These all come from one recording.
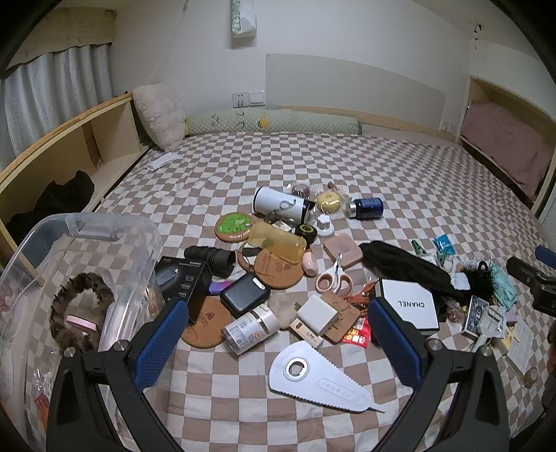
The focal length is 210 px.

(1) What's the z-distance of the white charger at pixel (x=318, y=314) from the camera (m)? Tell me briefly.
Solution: Its depth is about 0.301 meters.
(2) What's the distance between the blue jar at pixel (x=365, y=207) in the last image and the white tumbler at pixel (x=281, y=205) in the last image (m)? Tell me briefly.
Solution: Approximately 0.205 meters.
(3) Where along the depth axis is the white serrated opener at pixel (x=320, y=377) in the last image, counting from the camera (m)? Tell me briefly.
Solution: 0.250 meters from the camera.
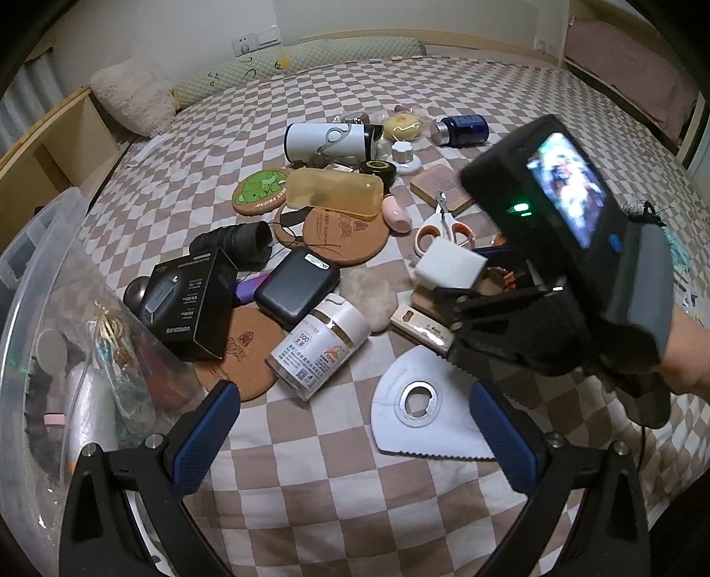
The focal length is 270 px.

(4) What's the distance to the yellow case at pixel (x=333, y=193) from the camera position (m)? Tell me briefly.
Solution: That's 0.296 meters.
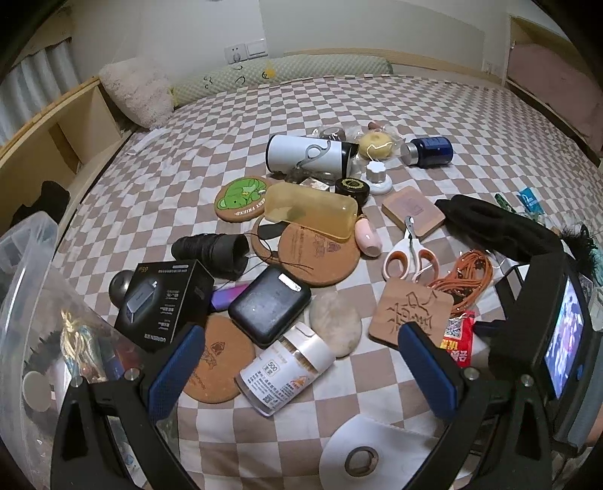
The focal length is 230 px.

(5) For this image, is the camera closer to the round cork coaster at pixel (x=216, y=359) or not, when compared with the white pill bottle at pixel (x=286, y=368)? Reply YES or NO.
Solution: NO.
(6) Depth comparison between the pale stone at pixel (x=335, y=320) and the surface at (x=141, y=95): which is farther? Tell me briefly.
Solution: Probably the surface at (x=141, y=95).
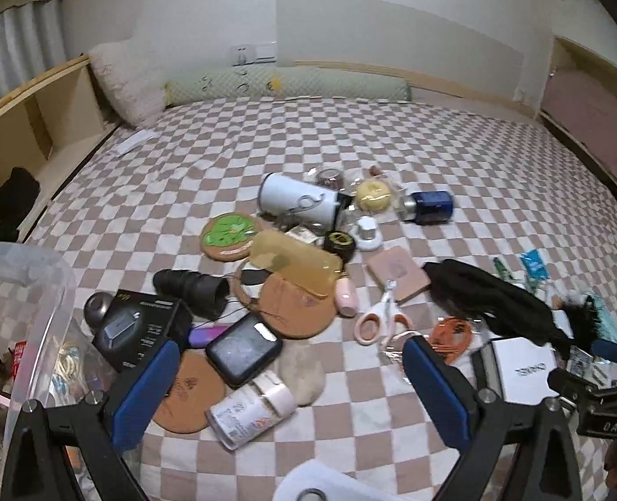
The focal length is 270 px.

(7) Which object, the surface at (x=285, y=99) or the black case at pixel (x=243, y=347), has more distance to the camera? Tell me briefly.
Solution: The surface at (x=285, y=99) is the more distant one.
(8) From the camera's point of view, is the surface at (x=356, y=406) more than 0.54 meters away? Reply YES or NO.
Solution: NO.
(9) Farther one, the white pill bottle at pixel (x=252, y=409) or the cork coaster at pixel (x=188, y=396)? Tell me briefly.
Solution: Looks like the cork coaster.
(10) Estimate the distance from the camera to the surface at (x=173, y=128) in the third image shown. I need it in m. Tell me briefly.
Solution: Approximately 0.550 meters.
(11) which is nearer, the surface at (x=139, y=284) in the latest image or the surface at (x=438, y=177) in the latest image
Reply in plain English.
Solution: The surface at (x=139, y=284) in the latest image, by the look of it.
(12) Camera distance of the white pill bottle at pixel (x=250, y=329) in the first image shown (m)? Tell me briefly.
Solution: 0.283 meters, roughly.
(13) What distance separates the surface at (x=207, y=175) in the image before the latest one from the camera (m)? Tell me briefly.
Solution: It's about 0.385 meters away.
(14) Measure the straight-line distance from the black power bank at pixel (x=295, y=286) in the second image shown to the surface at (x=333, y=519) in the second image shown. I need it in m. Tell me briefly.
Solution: Approximately 0.209 meters.
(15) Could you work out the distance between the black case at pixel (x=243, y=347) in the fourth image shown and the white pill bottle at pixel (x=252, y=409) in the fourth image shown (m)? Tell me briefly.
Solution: Approximately 0.078 meters.
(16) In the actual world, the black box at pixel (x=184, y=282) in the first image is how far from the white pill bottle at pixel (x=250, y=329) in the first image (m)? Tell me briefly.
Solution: About 0.132 meters, straight-line.
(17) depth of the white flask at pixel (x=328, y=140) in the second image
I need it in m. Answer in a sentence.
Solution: The camera is 0.311 meters from the white flask at pixel (x=328, y=140) in the second image.
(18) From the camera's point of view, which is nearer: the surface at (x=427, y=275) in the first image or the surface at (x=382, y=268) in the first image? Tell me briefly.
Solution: I'd say the surface at (x=427, y=275) in the first image.
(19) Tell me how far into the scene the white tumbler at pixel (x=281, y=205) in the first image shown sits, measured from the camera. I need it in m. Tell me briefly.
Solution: About 0.462 meters.
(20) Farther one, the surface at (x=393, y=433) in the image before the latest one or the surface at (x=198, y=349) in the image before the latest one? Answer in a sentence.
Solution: The surface at (x=393, y=433) in the image before the latest one is deeper.
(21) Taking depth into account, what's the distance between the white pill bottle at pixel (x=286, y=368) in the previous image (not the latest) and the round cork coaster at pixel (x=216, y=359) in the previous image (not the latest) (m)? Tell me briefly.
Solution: Somewhere around 0.086 meters.
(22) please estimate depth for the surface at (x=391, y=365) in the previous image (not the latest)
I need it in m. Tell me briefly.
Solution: Looks like 0.190 meters.
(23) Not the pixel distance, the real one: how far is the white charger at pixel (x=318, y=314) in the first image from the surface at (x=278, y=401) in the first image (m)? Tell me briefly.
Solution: They're about 0.144 meters apart.
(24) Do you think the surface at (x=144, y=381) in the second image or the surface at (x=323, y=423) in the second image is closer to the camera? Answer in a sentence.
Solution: That would be the surface at (x=144, y=381) in the second image.
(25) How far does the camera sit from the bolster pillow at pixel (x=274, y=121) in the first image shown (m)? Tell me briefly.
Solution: Depth: 0.914 meters.
